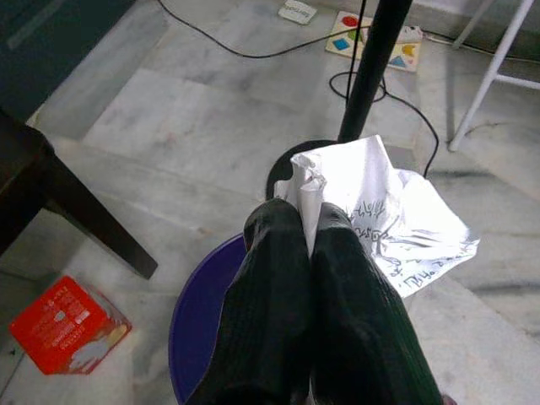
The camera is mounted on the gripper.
(1) Judging by depth only, is the spot at [439, 205] nearer to the viewer than the spot at [265, 21]?
Solution: yes
(2) Check if the spot at [231, 66] is closer to camera than the spot at [99, 336].
Solution: no
(3) How much distance separates the camera from the spot at [272, 80]? Answer in millimetres. A rough figure will do.
Solution: 934 mm
(4) The spot at [341, 56] — depth? Answer in millimetres. A rough figure will do.
Solution: 984 mm
